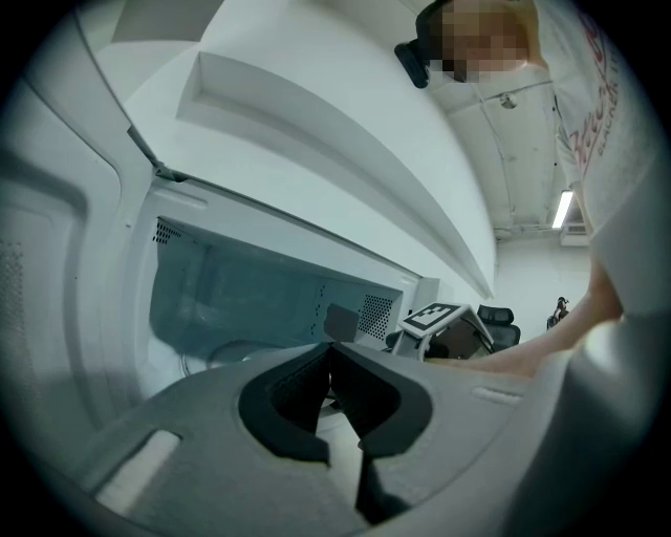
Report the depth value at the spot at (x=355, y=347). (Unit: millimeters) Depth: 96 millimeters.
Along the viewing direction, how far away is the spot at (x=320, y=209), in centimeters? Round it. Roughly 52 centimeters from the viewpoint.
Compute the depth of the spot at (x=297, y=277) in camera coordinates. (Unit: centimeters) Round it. 40 centimeters or so.
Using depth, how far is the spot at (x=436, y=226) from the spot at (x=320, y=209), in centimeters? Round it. Roughly 82 centimeters in a straight line.
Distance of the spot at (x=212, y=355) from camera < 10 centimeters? no
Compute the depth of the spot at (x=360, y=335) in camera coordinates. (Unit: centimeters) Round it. Somewhere near 26 centimeters.
